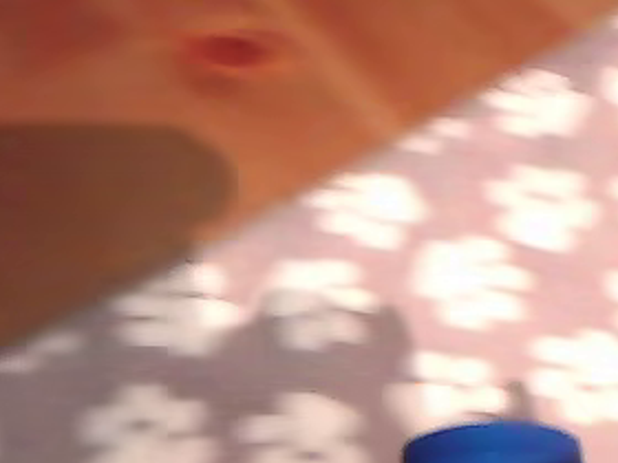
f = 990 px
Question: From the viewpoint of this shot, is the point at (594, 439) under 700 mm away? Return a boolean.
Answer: True

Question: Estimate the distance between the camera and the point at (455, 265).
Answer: 309 mm

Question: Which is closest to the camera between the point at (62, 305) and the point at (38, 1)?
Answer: The point at (62, 305)

